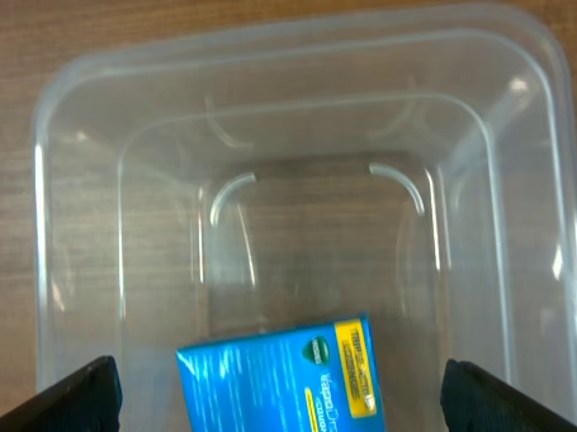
(1) How far is the blue box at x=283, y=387 in front of your fingers, counting only the gripper's forward direction in centimeters? Return JSON.
Solution: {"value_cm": 4.7}
(2) Camera-to-container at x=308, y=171 range in centimeters? Return JSON.
Solution: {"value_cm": 20.2}
(3) Estimate how far the blue box sits to the left or right of the gripper tips. Report lengths in centimeters. Return JSON. Positive means right.
Solution: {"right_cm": -0.3}
(4) Up or down, going by the wrist camera, to point the end effector at the blue box? Return JSON.
Solution: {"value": "down"}
(5) Distance and direction, both horizontal and vertical, from the gripper's aim to the container in centimeters? Return JSON. Positive means right and up.
Solution: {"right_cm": 0.8, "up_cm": 1.2}
